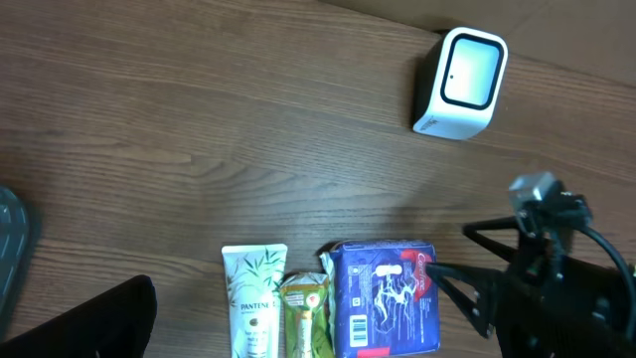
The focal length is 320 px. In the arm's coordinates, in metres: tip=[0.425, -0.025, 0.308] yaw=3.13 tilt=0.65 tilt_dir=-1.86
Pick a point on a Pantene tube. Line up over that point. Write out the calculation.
Pantene tube: at (254, 262)
Going straight down, the gripper lands at: (265, 247)
Offset right in the picture ≈ -0.013 m
Offset up in the picture ≈ -0.016 m
Picture right, in the arm's axes = (cos(yaw), sin(yaw)) = (cos(3.13), sin(3.13)) = (-1.000, 0.012)
Picture up, in the arm's axes = (-sin(yaw), cos(yaw)) = (-0.012, -1.000)
Move = offset right × picture right + offset up × picture up = -0.013 × (-1.000, 0.012) + (-0.016) × (-0.012, -1.000) = (0.013, 0.016) m
New position = tip + move = (0.425, -0.025) + (0.013, 0.016) = (0.438, -0.009) m
Distance to move = √(0.013² + 0.016²) = 0.021 m
Already lined up (within 0.02 m)? 0.021 ≥ 0.02, so no
